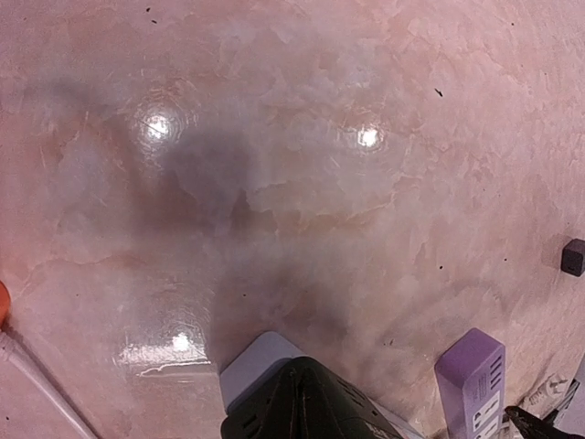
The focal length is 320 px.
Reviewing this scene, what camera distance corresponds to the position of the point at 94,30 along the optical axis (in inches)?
4.03

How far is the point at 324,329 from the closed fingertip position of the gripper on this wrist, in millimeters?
75

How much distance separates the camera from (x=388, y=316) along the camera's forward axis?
181mm

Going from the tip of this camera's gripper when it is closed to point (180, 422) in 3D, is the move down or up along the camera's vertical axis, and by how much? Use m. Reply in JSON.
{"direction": "down", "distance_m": 0.064}

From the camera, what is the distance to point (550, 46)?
20.2 cm

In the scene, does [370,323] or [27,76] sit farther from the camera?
[370,323]

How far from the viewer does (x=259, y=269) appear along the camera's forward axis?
0.148 meters

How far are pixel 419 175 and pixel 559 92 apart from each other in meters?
0.211

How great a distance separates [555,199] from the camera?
23.4 centimetres

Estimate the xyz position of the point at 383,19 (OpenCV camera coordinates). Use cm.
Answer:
(4.8, -10.6, 14.4)

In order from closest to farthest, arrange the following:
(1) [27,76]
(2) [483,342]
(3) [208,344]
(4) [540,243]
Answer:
(1) [27,76]
(3) [208,344]
(2) [483,342]
(4) [540,243]

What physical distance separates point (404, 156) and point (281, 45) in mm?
85

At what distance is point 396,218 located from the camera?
0.169 metres

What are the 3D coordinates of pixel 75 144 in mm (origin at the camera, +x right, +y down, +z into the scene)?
(-90, -31, 110)

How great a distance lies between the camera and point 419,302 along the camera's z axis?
18.8 cm

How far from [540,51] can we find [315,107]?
23.4cm

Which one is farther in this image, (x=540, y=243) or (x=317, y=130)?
(x=540, y=243)

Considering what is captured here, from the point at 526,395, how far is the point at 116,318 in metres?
0.477

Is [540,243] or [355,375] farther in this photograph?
[540,243]

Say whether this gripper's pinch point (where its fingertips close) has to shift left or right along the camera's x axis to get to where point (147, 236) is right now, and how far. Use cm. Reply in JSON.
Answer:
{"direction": "left", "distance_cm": 6.3}

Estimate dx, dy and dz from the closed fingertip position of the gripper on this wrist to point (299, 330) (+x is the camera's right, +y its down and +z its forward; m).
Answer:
(0.002, 0.007, 0.068)

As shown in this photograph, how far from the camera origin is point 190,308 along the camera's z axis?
14.1 centimetres

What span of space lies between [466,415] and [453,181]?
182 mm

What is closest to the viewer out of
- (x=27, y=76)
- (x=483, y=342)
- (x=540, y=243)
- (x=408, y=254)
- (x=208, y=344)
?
(x=27, y=76)

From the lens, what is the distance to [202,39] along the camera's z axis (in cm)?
11.9

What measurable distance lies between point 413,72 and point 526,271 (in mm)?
205

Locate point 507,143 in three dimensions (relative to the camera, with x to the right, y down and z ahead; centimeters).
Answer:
(15.5, -5.5, 19.3)
